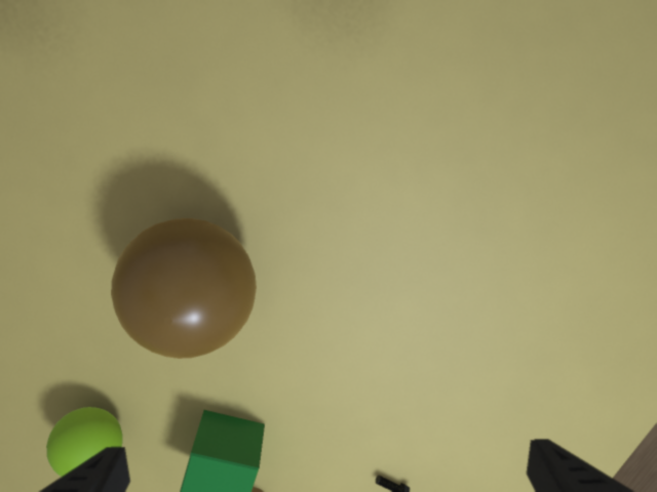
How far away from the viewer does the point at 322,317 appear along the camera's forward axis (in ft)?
0.972

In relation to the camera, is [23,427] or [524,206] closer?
[524,206]

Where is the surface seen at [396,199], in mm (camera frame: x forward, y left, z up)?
(273, -36, 25)

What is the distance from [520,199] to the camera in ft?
0.904

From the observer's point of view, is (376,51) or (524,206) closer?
(376,51)

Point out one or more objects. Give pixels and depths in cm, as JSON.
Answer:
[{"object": "cube", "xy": [224, 454], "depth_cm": 28.6}, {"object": "bolt", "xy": [391, 485], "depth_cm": 33.3}, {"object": "ball", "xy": [183, 288], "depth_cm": 21.8}]

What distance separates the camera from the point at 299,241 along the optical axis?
28.0cm

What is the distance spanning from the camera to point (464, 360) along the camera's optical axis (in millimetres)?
309

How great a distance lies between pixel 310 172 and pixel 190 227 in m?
0.069

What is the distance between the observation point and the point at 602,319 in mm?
302

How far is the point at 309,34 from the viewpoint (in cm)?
24.4

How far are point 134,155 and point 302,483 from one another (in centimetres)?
23.0

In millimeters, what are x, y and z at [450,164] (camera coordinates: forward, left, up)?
(268, -63, 42)

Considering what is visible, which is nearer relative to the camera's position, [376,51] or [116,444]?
[376,51]

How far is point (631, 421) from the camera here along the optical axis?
32.9 cm

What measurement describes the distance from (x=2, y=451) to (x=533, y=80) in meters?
0.376

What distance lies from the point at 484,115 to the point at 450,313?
11.2 cm

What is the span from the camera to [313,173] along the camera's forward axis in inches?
10.52
